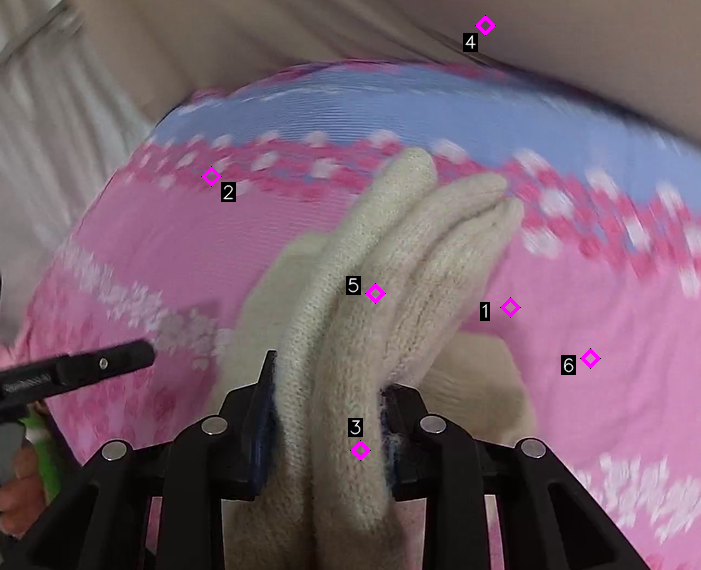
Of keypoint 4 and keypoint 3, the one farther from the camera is keypoint 4.
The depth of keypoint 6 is 23.0 cm.
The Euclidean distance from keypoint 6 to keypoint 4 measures 41.3 cm.
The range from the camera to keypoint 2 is 47.4 cm.
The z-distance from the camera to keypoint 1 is 27.2 cm.
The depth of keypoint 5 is 10.1 cm.
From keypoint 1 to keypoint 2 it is 45.3 cm.
